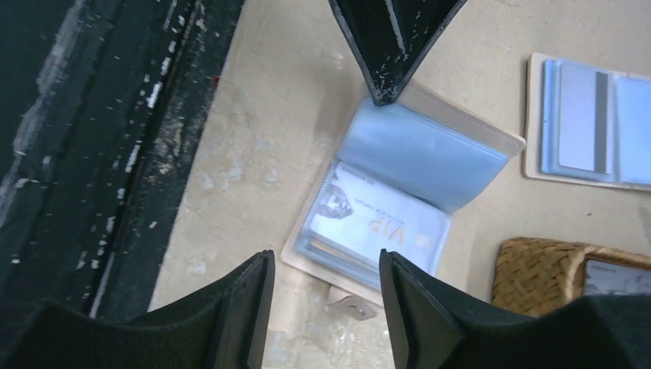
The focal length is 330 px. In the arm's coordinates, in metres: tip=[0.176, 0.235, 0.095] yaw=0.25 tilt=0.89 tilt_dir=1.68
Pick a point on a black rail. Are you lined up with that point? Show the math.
Black rail: pixel (92, 115)
Spot straight below the gripper: (303, 258)
Error right in the image ≈ -0.141 m
Error up in the image ≈ 0.094 m
Image right, in the arm's axes = (cos(yaw), sin(yaw)) = (cos(0.25), sin(0.25)) = (0.969, 0.247)
Image up, in the arm's axes = (-sin(yaw), cos(yaw)) = (-0.247, 0.969)
Move = error right × image right + error up × image up = -0.141 × (0.969, 0.247) + 0.094 × (-0.247, 0.969) = (-0.160, 0.056) m
Goal = tip + move = (0.176, 0.235) + (-0.160, 0.056) = (0.016, 0.291) m
Distance to move = √((-0.160)² + 0.056²) = 0.170 m
Lined up (within 0.02 m)? 0.170 ≥ 0.02, so no
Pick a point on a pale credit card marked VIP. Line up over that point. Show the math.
Pale credit card marked VIP: pixel (376, 224)
Spot straight below the gripper: (303, 258)
Error right in the image ≈ 0.046 m
Error up in the image ≈ 0.023 m
Image right, in the arm's axes = (cos(yaw), sin(yaw)) = (cos(0.25), sin(0.25)) = (0.969, 0.247)
Image up, in the arm's axes = (-sin(yaw), cos(yaw)) = (-0.247, 0.969)
Move = error right × image right + error up × image up = 0.046 × (0.969, 0.247) + 0.023 × (-0.247, 0.969) = (0.039, 0.034) m
Goal = tip + move = (0.176, 0.235) + (0.039, 0.034) = (0.215, 0.269) m
Distance to move = √(0.039² + 0.034²) = 0.052 m
Lined up already (within 0.02 m)? 0.052 ≥ 0.02, so no
